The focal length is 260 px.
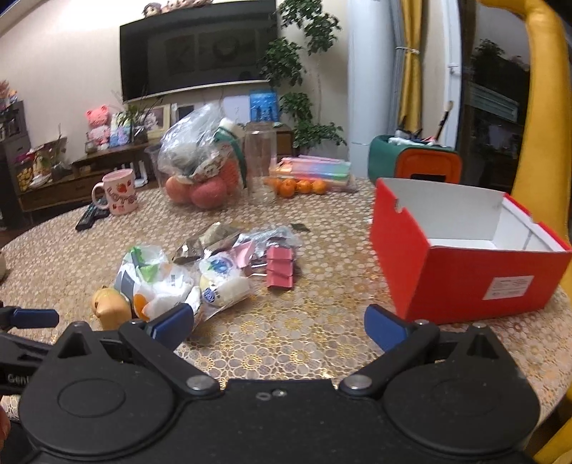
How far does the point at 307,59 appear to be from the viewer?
152.4cm

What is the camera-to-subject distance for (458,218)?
408 millimetres

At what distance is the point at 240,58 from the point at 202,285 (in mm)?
1846

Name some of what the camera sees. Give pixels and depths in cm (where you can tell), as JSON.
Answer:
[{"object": "empty red box", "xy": [465, 282], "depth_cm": 23.0}, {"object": "orange toy pig", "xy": [109, 307], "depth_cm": 24.5}, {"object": "table", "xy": [315, 321], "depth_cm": 29.4}, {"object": "pink mug", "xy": [118, 192], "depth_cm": 54.2}, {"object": "clear jar", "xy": [261, 160]}]

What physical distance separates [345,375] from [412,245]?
0.495ft

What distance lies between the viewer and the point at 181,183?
527mm

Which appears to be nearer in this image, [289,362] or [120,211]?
[289,362]

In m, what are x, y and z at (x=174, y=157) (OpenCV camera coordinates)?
(-0.214, -0.175, 0.493)

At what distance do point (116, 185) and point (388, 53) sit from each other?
163.8 centimetres

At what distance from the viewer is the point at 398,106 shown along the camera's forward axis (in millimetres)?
1351

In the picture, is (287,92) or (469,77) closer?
(469,77)

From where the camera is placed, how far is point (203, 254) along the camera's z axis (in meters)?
0.345

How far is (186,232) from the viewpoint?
1.583 ft

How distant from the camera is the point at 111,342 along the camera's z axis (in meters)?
0.069

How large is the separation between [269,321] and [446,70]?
66.36 inches

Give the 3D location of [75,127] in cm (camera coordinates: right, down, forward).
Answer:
(-176.8, -100.9, 163.0)

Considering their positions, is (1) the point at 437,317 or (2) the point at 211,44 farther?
(2) the point at 211,44

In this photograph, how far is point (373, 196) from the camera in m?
0.613
